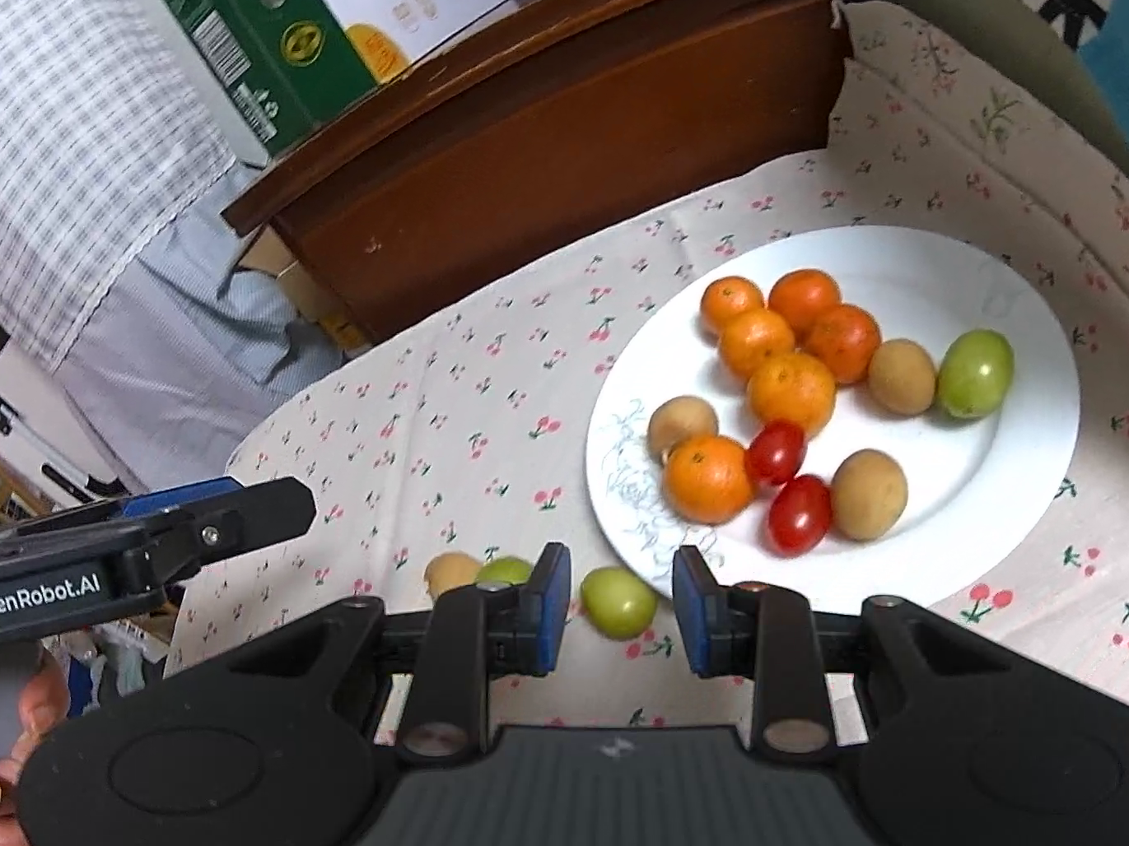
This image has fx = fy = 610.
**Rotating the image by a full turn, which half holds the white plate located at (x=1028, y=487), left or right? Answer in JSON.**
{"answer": "right"}

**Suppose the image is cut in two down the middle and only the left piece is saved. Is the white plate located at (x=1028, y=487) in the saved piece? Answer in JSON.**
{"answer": "no"}

